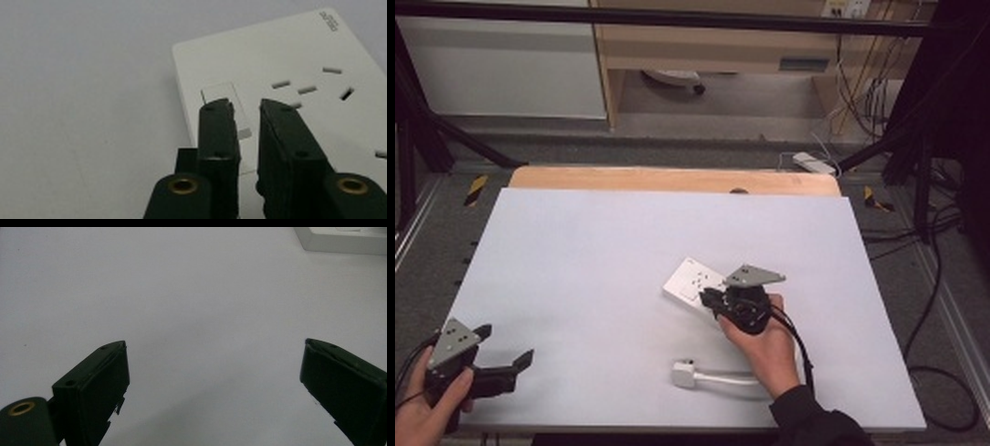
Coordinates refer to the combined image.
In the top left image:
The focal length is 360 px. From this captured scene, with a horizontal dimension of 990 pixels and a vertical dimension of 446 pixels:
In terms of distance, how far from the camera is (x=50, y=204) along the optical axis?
6.24 inches

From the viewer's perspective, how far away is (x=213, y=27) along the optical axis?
0.709 feet

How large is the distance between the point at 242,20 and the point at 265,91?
8.2 cm

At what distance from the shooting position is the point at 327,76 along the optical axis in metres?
0.148

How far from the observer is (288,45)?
163 millimetres

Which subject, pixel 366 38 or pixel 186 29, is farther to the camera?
pixel 186 29

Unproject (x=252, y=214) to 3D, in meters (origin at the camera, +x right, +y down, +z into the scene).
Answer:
(0.019, 0.034, 0.113)

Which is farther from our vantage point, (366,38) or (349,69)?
(366,38)

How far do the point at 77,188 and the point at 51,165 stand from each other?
0.020 metres

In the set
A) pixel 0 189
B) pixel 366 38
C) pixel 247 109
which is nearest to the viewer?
pixel 247 109

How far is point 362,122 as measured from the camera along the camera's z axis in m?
0.132

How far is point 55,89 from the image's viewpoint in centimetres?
20.3

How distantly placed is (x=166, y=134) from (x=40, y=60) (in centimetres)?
10.2

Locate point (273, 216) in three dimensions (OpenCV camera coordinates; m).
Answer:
(0.019, 0.025, 0.084)

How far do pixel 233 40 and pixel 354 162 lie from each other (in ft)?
0.263

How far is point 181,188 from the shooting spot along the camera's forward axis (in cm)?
7.0

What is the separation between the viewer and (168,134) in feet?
0.565

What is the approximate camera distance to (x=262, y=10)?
21.9 cm

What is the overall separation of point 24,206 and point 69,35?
0.114 m

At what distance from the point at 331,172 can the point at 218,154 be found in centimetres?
2.4

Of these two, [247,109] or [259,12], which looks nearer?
[247,109]

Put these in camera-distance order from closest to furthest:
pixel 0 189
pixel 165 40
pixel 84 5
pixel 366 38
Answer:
pixel 0 189 → pixel 366 38 → pixel 165 40 → pixel 84 5

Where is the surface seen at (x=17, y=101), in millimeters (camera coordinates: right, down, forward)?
(-96, -5, 201)
